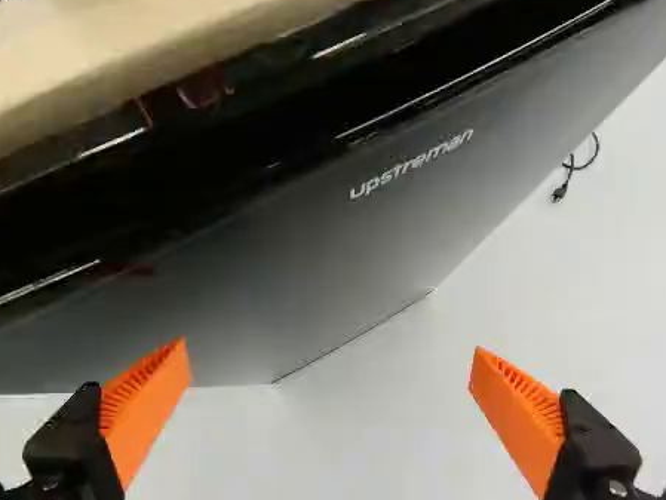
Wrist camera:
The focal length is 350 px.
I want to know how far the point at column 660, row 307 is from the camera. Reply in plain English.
In this image, the depth of the point at column 660, row 307 is roughly 90 centimeters.

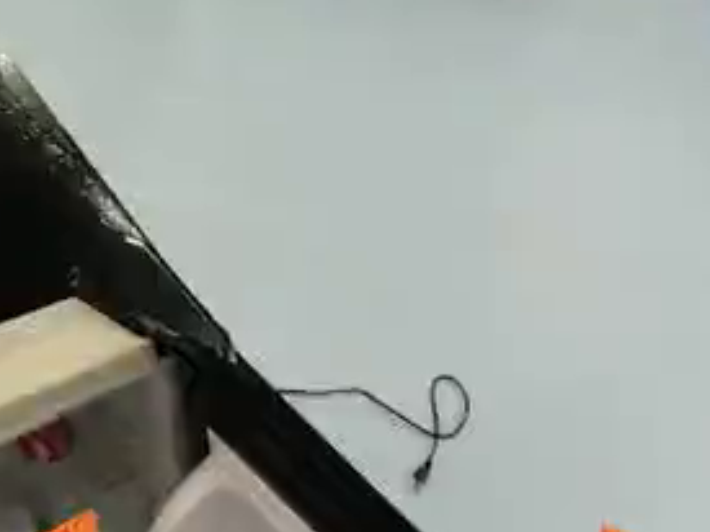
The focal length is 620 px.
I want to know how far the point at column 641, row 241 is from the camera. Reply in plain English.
In this image, the depth of the point at column 641, row 241 is roughly 182 centimeters.

